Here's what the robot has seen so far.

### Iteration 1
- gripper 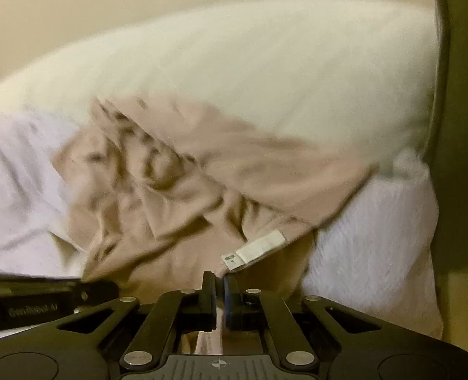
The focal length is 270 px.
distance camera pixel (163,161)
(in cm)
25.8 centimeters

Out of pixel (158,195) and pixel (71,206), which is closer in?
pixel (158,195)


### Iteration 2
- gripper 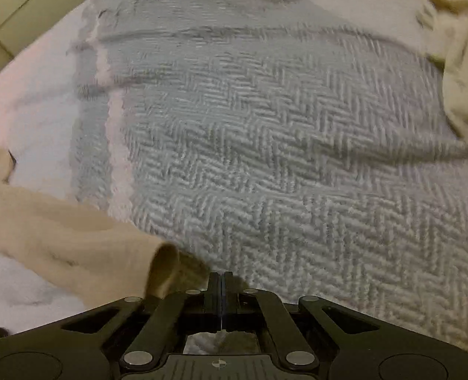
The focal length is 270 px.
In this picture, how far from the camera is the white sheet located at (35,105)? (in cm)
46.6 centimeters

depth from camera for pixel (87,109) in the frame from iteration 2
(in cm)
36.5 centimeters

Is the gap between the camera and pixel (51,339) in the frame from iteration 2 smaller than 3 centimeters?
no

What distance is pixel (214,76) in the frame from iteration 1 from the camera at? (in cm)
28.7 centimeters

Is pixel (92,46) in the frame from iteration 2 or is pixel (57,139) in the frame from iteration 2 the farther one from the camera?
pixel (92,46) in the frame from iteration 2

